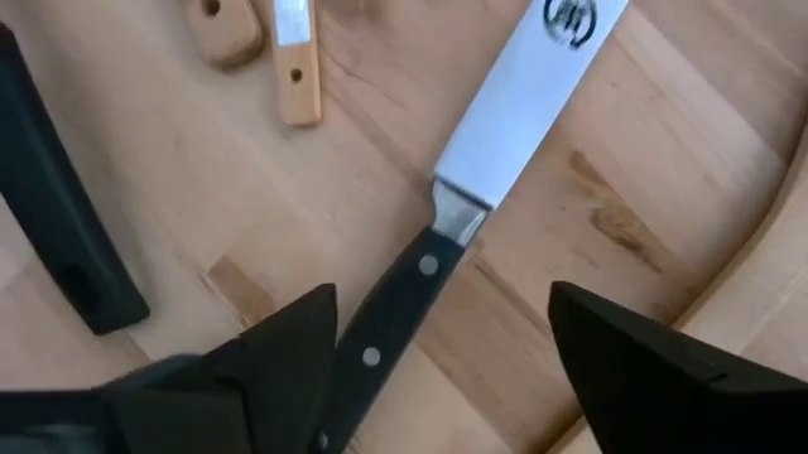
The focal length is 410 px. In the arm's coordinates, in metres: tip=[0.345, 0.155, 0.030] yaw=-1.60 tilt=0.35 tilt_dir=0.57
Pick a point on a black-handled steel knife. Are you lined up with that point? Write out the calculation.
Black-handled steel knife: at (393, 314)
Spot straight below the gripper: (460, 271)
Error right in the picture ≈ -0.021 m
Error up in the picture ≈ -0.013 m
Picture right, in the arm's axes = (cos(yaw), sin(yaw)) = (cos(-1.60), sin(-1.60)) = (-0.029, -1.000)
Picture up, in the arm's axes = (-sin(yaw), cos(yaw)) = (1.000, -0.029)
Move = error right × picture right + error up × picture up = -0.021 × (-0.029, -1.000) + (-0.013) × (1.000, -0.029) = (-0.012, 0.021) m
Goal = tip + move = (0.345, 0.155) + (-0.012, 0.021) = (0.333, 0.176) m
Distance to move = √((-0.012)² + 0.021²) = 0.024 m
Lined up (within 0.02 m)? 0.024 ≥ 0.02, so no
